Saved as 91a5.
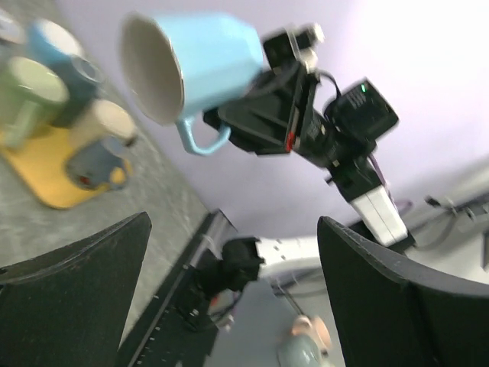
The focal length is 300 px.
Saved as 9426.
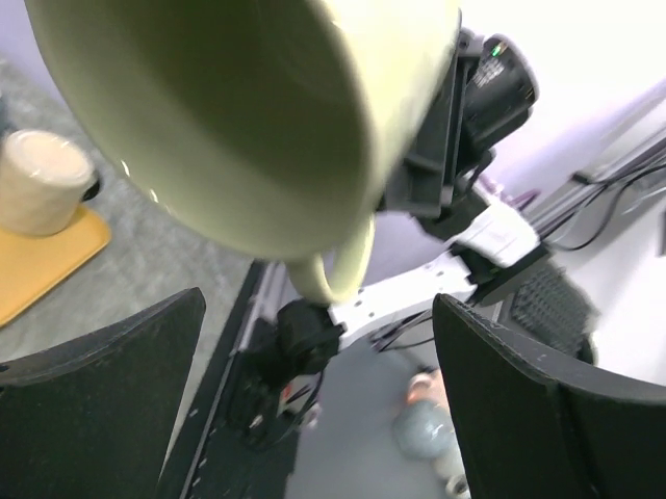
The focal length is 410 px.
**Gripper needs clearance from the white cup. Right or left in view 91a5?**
right

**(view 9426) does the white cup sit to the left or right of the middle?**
left

